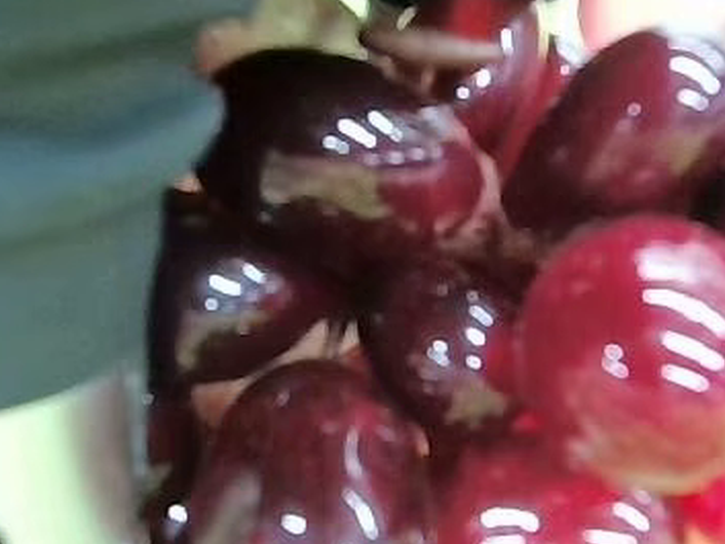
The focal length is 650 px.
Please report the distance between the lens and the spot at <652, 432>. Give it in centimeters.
5.5 cm

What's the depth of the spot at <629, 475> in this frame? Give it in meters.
0.058 m

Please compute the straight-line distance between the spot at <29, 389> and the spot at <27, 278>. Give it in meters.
0.011 m

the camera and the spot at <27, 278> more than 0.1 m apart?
No

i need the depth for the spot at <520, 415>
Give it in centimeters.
6.7 cm

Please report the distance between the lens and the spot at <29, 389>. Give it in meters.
0.055 m

